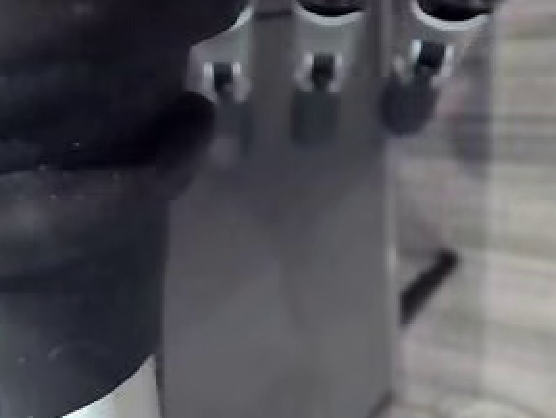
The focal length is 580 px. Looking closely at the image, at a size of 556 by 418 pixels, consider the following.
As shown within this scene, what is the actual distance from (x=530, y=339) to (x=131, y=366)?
72.7 centimetres

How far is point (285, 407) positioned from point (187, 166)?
0.38 meters

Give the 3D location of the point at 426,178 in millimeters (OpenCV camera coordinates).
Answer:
(183, -39, 711)

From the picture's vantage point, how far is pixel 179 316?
1.030ft

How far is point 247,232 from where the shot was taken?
348 mm

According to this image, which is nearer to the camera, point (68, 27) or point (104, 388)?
point (68, 27)

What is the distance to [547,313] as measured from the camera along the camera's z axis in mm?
687

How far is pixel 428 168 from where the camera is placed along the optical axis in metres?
0.70

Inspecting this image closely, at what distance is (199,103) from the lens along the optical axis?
6.8cm

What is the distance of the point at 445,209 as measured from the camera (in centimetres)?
71.2

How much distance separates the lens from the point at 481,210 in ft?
2.25

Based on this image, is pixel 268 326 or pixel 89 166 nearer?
pixel 89 166

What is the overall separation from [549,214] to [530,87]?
0.14 metres

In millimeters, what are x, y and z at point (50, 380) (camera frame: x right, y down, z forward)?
(-26, 20, 66)

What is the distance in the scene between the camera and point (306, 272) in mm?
408

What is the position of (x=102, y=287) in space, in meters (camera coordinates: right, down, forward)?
(-0.020, 0.009, 0.065)

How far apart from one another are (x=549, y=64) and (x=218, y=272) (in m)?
0.45

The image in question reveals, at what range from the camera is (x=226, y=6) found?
0.06 metres

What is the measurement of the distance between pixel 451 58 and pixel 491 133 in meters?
0.54

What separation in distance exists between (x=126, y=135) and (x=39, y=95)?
0.01 metres

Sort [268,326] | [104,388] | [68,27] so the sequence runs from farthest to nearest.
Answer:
[268,326] > [104,388] > [68,27]

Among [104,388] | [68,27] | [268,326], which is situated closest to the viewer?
[68,27]
